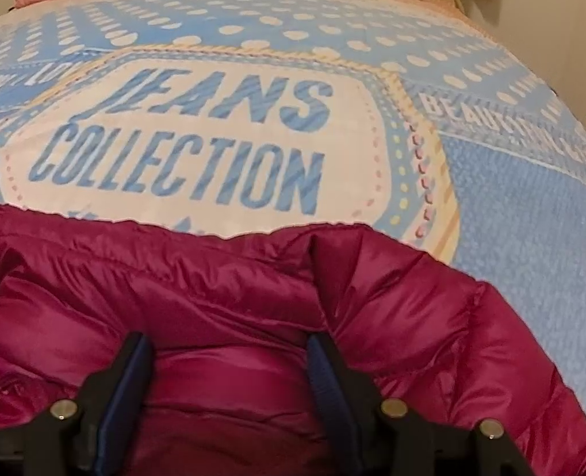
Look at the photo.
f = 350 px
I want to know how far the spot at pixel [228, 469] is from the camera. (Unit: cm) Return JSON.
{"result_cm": 7.9}
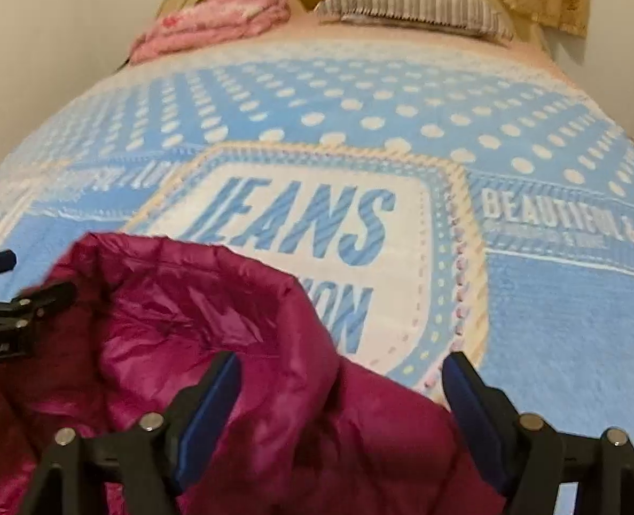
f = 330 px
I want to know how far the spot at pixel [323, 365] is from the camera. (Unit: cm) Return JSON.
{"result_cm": 13.5}
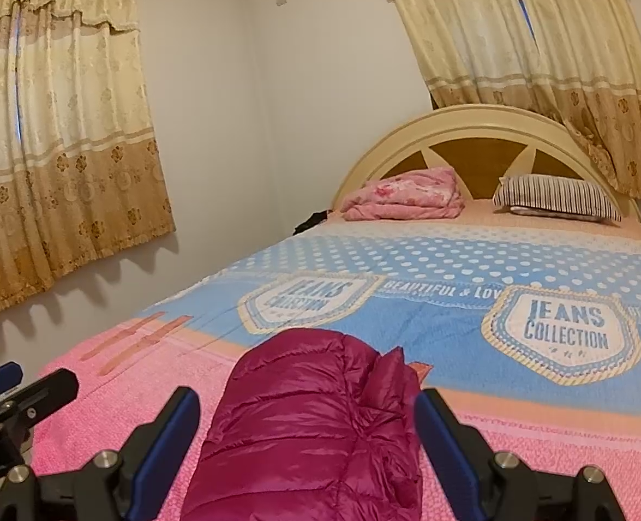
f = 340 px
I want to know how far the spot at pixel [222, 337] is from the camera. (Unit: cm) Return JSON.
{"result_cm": 65.3}
